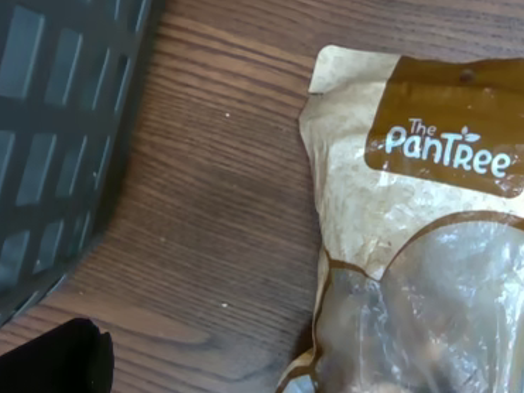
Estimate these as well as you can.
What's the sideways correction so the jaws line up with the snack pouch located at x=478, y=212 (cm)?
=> From here, 7 cm to the right.
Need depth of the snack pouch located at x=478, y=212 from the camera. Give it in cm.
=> The snack pouch located at x=478, y=212 sits about 19 cm away.
